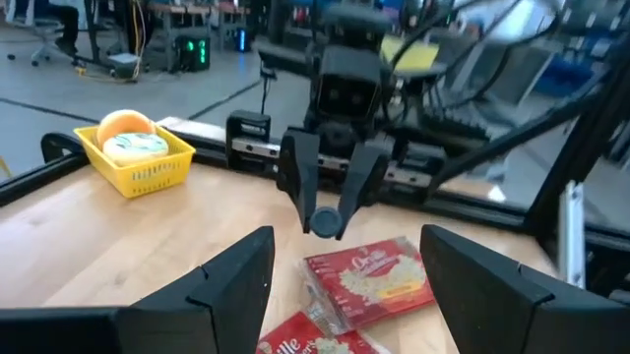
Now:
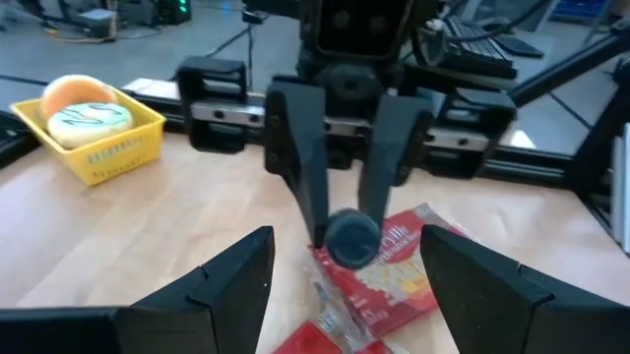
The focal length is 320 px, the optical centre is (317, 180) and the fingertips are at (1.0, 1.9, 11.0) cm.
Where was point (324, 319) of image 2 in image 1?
[312, 311]
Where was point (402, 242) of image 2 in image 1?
[381, 262]
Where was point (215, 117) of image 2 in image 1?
[246, 149]
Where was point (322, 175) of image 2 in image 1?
[313, 190]
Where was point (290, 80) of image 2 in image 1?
[299, 129]
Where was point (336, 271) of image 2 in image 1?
[325, 278]
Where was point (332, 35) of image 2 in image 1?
[327, 103]
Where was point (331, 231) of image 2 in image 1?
[313, 216]
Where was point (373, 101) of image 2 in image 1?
[352, 147]
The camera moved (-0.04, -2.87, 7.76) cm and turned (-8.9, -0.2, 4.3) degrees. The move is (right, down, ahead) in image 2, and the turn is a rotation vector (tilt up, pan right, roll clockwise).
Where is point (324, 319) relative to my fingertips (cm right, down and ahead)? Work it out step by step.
Match in image 1: (312, 311)
Lens distortion: small
With the camera's turn undone = (312, 311) rotated by (8.9, 0.2, -4.3) degrees = (321, 256)
Shift in y = 256 - 319 = -63 px
Pixels from centre = 256 - 180 = 76 px
Depth = (focal length · move down - pixels from centre · move ahead) / shift = (320 · (-2.87) - 76 · 7.76) / (-63) = (-918.4 - 589.76) / (-63) = -1508.16 / (-63) = 23.9 cm
Right of the camera = (x - centre x) · depth / focal length = (324 - 317) · 23.9 / 320 = 0.5 cm
Down from the camera = (y - centre y) · depth / focal length = (319 - 180) · 23.9 / 320 = 10.4 cm
Offset = (right, down, depth) - fingertips = (0.5, 10.4, 23.9) - (1.0, 1.9, 11.0) = (-0.5, 8.5, 12.9) cm
Would closing now pinch that exact spot? no
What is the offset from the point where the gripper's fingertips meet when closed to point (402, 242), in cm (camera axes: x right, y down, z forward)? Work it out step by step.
Match in image 1: (381, 262)
Lens distortion: small
With the camera's turn undone = (381, 262) rotated by (8.9, 0.2, -4.3) degrees = (384, 206)
Shift in y = 206 - 242 = -36 px
Pixels from centre = 206 - 180 = 26 px
Depth = (focal length · move down - pixels from centre · move ahead) / shift = (320 · (-2.87) - 26 · 7.76) / (-36) = (-918.4 - 201.76) / (-36) = -1120.16 / (-36) = 31.1 cm
Right of the camera = (x - centre x) · depth / focal length = (402 - 317) · 31.1 / 320 = 8.3 cm
Down from the camera = (y - centre y) · depth / focal length = (242 - 180) · 31.1 / 320 = 6.0 cm
Offset = (right, down, depth) - fingertips = (8.3, 6.0, 31.1) - (1.0, 1.9, 11.0) = (7.3, 4.1, 20.1) cm
Would closing now pinch that exact spot? no
